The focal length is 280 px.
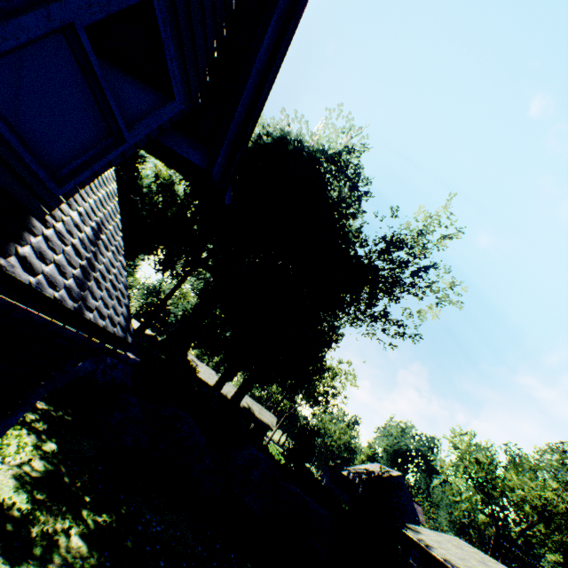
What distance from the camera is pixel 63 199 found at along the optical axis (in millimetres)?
2338

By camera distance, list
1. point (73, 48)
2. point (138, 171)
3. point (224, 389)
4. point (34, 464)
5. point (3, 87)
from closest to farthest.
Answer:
point (73, 48), point (3, 87), point (34, 464), point (138, 171), point (224, 389)

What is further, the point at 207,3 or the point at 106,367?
the point at 106,367

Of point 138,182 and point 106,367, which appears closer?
point 106,367

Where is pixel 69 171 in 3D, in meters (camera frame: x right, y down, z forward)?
(-1.73, -0.91, 2.30)

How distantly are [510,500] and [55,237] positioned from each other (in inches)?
2258

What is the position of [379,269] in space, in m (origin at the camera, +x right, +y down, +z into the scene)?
(6.37, -0.98, 18.97)

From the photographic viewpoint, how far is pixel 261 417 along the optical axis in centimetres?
4919

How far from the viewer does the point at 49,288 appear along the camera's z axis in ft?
7.20

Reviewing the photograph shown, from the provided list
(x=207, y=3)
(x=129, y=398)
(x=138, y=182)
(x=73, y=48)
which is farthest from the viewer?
(x=138, y=182)

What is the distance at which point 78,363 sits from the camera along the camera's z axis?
1265cm

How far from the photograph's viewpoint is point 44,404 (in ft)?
33.0

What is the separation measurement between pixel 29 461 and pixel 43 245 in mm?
7684

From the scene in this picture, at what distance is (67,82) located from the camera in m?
2.86

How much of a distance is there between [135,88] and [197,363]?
56077 mm

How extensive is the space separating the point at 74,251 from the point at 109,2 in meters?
1.98

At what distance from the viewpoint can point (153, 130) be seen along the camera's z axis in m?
2.71

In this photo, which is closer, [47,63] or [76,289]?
[76,289]

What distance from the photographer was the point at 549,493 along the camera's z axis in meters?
35.4

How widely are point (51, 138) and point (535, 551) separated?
94.0 meters

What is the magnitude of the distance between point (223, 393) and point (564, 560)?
70.7 m

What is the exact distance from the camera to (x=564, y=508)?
33781 millimetres

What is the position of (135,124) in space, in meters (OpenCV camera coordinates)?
(-1.38, -1.48, 2.63)
